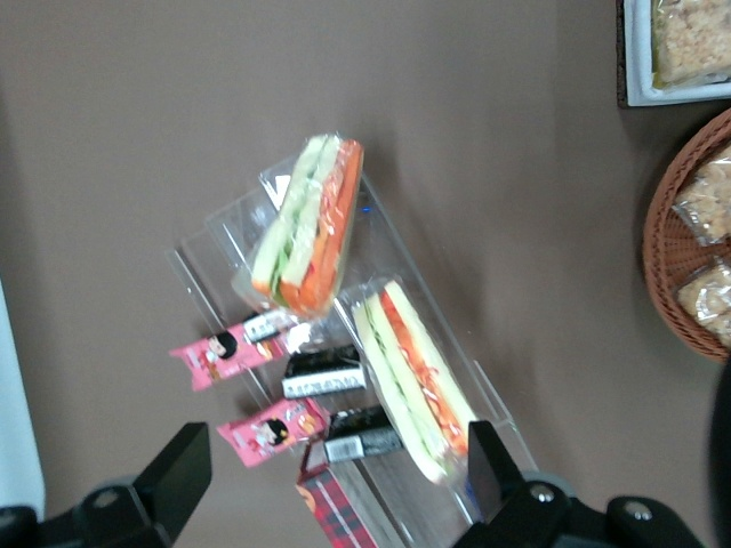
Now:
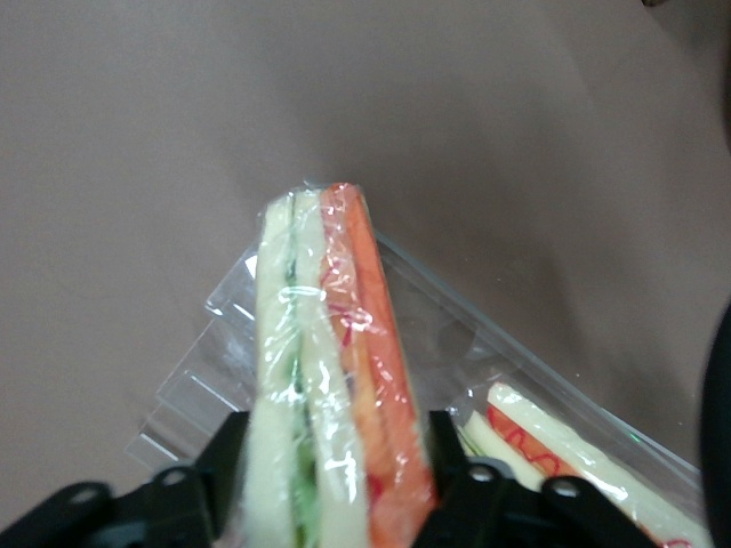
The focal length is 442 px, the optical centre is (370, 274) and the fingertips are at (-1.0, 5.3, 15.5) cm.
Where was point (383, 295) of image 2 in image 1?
[349, 200]
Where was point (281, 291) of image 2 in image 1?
[304, 180]
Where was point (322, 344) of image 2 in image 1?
[313, 209]
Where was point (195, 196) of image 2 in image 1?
[269, 110]
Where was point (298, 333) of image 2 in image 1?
[304, 200]
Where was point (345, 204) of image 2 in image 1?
[351, 152]
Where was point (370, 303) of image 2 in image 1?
[342, 201]
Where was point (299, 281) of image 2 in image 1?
[314, 179]
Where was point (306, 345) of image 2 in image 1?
[306, 206]
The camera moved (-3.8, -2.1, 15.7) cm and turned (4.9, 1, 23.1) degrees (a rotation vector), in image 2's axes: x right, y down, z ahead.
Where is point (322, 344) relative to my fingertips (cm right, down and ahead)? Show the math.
Same point in image 1: (313, 209)
Lens distortion: small
Corrected for the turn = (313, 209) rotated by (-4.9, -1, -23.1) degrees = (292, 275)
Shift in y = 275 - 344 = -69 px
Pixels from centre = 275 - 274 = 1 px
Depth = (focal length * move down - pixels from centre * move ahead) / shift = (442 * (-2.1) - 1 * 15.7) / (-69) = (-928.2 - 15.7) / (-69) = -943.9 / (-69) = 13.7 cm
Right of the camera = (x - centre x) * depth / focal length = (322 - 370) * 13.7 / 442 = -1.5 cm
Down from the camera = (y - centre y) * depth / focal length = (344 - 274) * 13.7 / 442 = 2.2 cm
From the fingertips = (right, down, depth) - fingertips = (-1.5, 2.2, 13.7) - (-1.0, 5.3, 15.5) = (-0.5, -3.1, -1.8) cm
Would closing now pinch that exact spot? no
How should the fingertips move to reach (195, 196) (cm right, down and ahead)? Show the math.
Same point in image 1: (269, 110)
Lens distortion: small
Corrected for the turn = (269, 110) rotated by (-4.9, -1, -23.1) degrees = (216, 203)
Shift in x = 216 - 195 = 21 px
Pixels from centre = 216 - 370 = -154 px
Depth = (focal length * move right - pixels from centre * move ahead) / shift = (442 * (-3.8) - (-154) * 15.7) / 21 = (-1679.6 - (-2417.8)) / 21 = 738.2 / 21 = 35.2 cm
Right of the camera = (x - centre x) * depth / focal length = (195 - 370) * 35.2 / 442 = -13.9 cm
Down from the camera = (y - centre y) * depth / focal length = (196 - 274) * 35.2 / 442 = -6.2 cm
From the fingertips = (right, down, depth) - fingertips = (-13.9, -6.2, 35.2) - (-1.0, 5.3, 15.5) = (-12.9, -11.5, 19.7) cm
Would closing now pinch that exact spot? no
